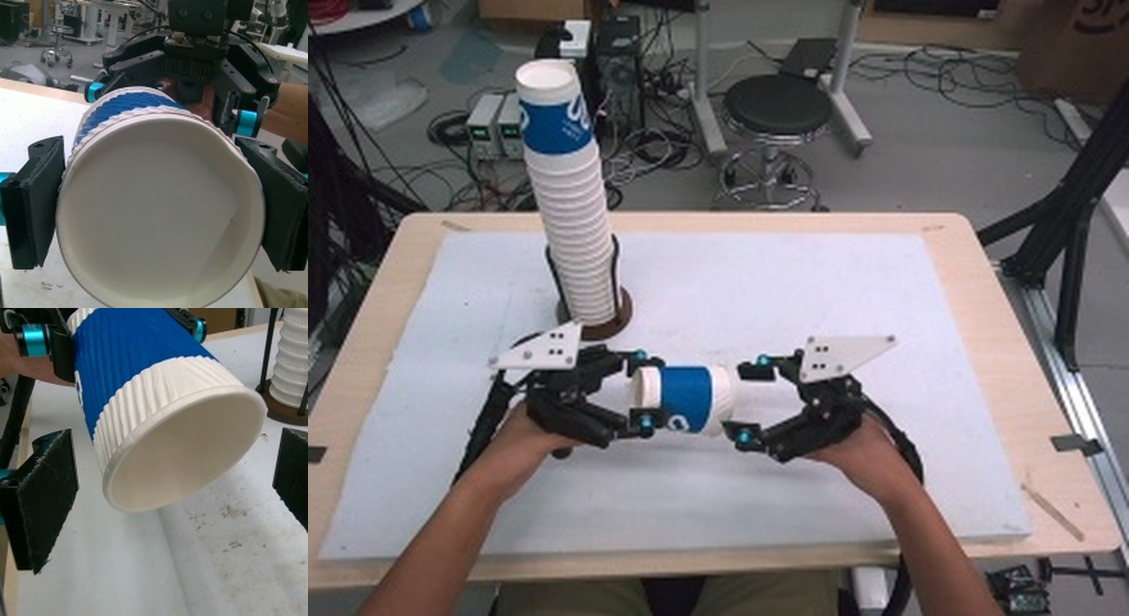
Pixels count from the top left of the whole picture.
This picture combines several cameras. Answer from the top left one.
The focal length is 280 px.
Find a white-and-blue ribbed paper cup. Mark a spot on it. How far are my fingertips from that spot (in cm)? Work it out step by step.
Where the fingertips would meet: pixel (147, 172), depth ≈ 11.4 cm
White-and-blue ribbed paper cup: pixel (158, 205), depth ≈ 8.1 cm
Forward = object depth − fingertip depth = 8.1 − 11.4 = -3.3 cm
Right of the fingertips ≈ 0.1 cm
Down from the fingertips ≈ 0.8 cm
Distance = √(forward² + right² + down²) = √((-3.3)² + 0.1² + 0.8²) = 3.4 cm
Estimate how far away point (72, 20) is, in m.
4.704
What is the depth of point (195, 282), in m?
0.087
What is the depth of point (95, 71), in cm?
331.7
